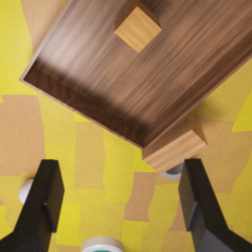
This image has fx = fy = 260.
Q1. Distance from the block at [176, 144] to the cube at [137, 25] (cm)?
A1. 15.4 cm.

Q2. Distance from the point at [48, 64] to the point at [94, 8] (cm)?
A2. 8.6 cm.

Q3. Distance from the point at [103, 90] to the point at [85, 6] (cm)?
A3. 10.4 cm.

